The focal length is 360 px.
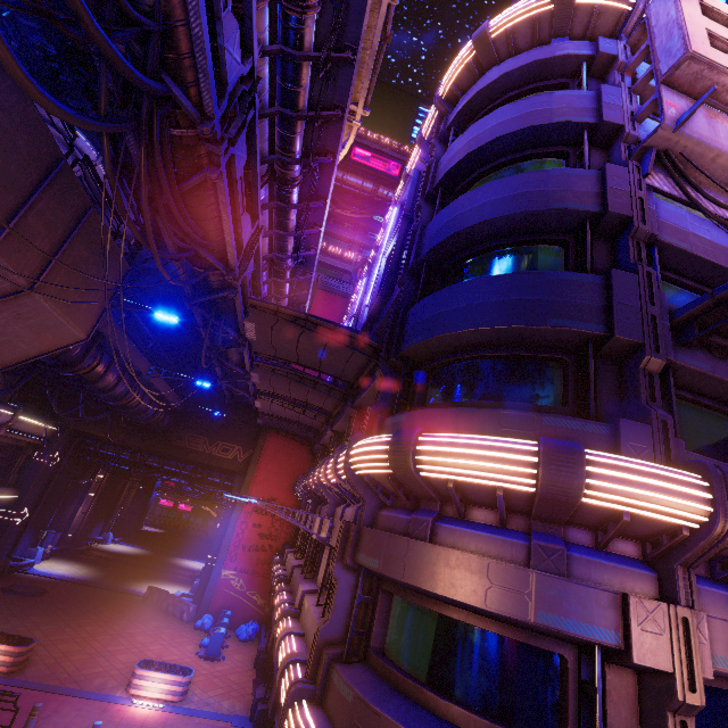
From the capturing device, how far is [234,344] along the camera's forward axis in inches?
711

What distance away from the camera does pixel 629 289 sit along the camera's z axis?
6.78 meters

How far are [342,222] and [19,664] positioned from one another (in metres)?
45.3

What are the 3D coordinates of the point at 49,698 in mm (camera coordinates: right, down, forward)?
(-10794, 11497, 12492)

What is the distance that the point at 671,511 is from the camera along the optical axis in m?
4.77

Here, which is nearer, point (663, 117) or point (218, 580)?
point (663, 117)

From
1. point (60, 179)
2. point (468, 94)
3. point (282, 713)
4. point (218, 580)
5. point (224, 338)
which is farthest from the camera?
point (218, 580)

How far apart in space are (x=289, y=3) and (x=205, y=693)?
23371mm

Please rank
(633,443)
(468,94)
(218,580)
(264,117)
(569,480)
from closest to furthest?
(569,480)
(633,443)
(264,117)
(468,94)
(218,580)

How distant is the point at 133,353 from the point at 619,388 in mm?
19294

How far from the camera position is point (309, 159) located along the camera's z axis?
10.9 meters

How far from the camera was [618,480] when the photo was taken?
15.9 ft

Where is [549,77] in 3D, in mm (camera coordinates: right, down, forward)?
(5449, -8381, 10664)

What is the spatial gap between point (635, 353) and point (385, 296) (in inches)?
308

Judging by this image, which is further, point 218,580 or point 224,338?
point 218,580

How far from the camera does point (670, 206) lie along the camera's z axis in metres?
8.49

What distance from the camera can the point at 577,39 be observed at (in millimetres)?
10930

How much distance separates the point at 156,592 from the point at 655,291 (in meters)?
30.7

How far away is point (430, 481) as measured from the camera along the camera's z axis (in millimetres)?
6211

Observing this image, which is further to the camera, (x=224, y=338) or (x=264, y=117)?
(x=224, y=338)

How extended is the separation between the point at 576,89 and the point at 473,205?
5.10 metres

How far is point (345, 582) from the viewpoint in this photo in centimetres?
754

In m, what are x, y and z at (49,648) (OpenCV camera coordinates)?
(-13.45, 12.18, 15.56)
